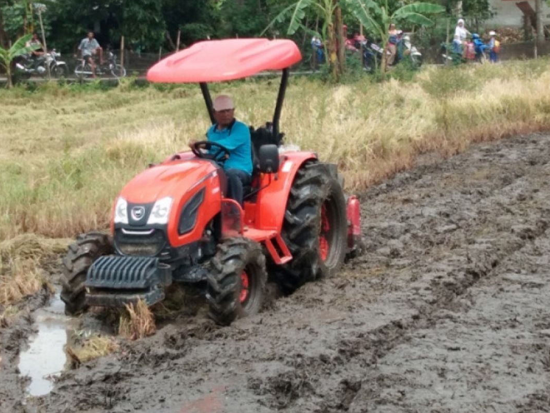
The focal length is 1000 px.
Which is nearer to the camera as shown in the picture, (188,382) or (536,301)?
(188,382)

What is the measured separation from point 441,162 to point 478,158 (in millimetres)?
546

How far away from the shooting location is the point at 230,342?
677 centimetres

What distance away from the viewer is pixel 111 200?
11.3 m

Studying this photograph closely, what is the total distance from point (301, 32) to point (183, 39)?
4.03 metres

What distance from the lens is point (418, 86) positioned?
2049 cm

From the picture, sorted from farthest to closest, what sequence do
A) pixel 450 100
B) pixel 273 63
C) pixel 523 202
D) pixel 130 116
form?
pixel 130 116
pixel 450 100
pixel 523 202
pixel 273 63

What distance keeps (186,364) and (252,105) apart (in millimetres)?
10819

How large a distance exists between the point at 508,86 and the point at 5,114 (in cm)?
1153

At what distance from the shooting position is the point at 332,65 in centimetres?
2474

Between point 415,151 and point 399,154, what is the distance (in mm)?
660

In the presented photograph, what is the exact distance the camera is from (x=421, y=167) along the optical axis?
14.5 m

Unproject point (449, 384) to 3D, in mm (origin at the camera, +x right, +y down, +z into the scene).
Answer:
(1013, 1033, 5827)

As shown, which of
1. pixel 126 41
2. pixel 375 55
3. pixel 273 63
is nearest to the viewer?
pixel 273 63

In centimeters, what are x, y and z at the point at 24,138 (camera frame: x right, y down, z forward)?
(-482, -131, 1929)

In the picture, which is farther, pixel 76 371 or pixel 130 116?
pixel 130 116

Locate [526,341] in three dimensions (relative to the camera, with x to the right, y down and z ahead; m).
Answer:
(1.65, 0.88, 6.54)

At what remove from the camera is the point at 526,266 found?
8.55 m

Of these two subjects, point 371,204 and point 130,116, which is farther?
point 130,116

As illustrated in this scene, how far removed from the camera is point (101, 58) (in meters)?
32.1

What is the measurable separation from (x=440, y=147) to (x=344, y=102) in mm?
2155

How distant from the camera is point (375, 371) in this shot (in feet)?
20.0

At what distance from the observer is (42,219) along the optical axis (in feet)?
34.9
